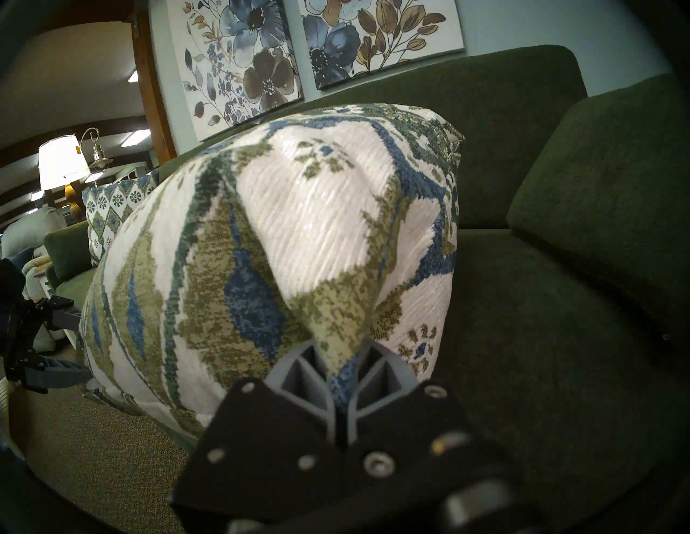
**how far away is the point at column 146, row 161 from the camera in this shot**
5415 millimetres

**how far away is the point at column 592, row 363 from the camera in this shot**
167 millimetres

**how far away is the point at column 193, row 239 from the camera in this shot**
103 millimetres

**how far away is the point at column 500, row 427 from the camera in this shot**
159 millimetres

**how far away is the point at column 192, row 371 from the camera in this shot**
111 millimetres

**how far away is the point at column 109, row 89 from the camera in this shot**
2647 millimetres

